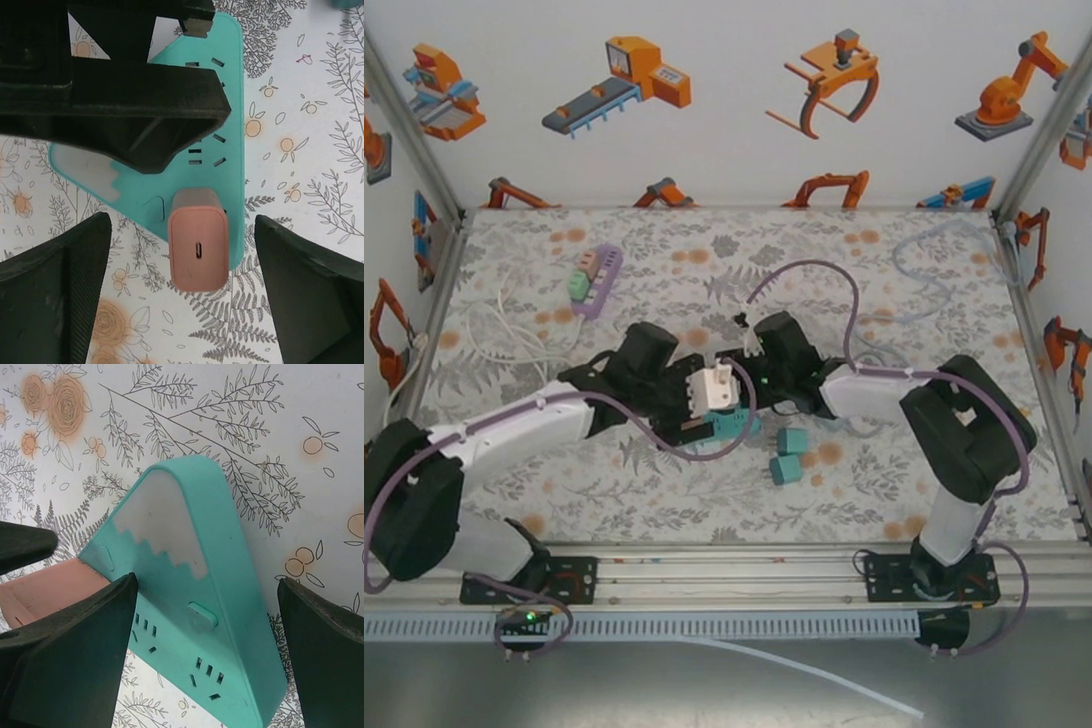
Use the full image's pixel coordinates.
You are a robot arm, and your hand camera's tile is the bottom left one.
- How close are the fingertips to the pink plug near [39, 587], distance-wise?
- Around 3.3 in to the pink plug near [39, 587].
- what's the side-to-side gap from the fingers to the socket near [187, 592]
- Roughly 0.3 in to the left.
